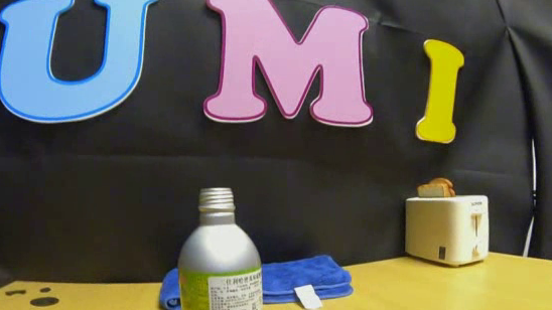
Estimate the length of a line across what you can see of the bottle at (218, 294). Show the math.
Real size ≈ 6.1 cm
Opposite edges: (181, 298), (262, 291)
Size in the image = sqrt((262 - 181)^2 + (298 - 291)^2) = 81 px
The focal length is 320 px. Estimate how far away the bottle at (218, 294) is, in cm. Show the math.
Distance from the camera = focal length * real size / size in the image = 320 * 6.1 / 81 = 24.1 cm
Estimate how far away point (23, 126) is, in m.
0.49
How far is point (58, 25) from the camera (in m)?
0.46
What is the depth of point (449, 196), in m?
0.65
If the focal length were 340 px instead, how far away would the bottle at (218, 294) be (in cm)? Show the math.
Distance from the camera = focal length * real size / size in the image = 340 * 6.1 / 81 = 25.6 cm
